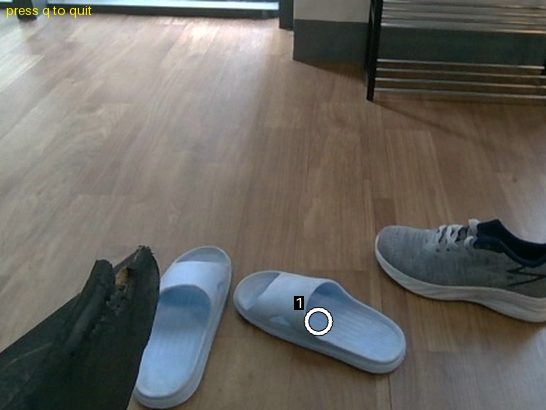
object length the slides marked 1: 24.1 cm
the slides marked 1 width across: 9.2 cm
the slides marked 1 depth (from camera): 66.1 cm
